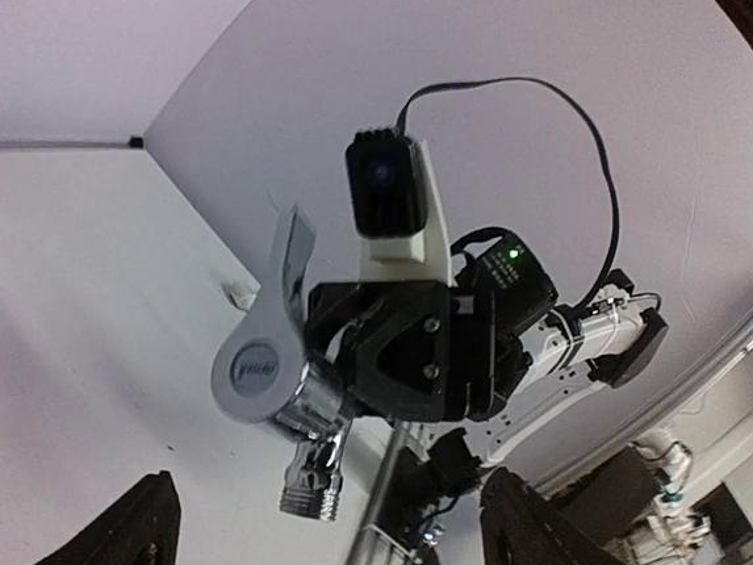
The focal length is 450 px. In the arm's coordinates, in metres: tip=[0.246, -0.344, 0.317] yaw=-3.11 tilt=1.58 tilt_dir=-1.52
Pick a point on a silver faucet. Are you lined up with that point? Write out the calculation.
Silver faucet: at (284, 390)
Going straight down, the gripper lands: below the picture
Gap right in the picture ≈ -0.007 m
Gap up in the picture ≈ 0.050 m
Picture right, in the arm's axes = (cos(yaw), sin(yaw)) = (cos(-3.11), sin(-3.11)) = (-1.000, -0.032)
Picture up, in the arm's axes = (-sin(yaw), cos(yaw)) = (0.032, -1.000)
Move = gap right × picture right + gap up × picture up = -0.007 × (-1.000, -0.032) + 0.050 × (0.032, -1.000) = (0.009, -0.050) m
New position = tip + move = (0.246, -0.344) + (0.009, -0.050) = (0.255, -0.394) m
Distance to move = √(0.009² + (-0.050)²) = 0.051 m
Lined up (within 0.02 m)? 0.051 ≥ 0.02, so no
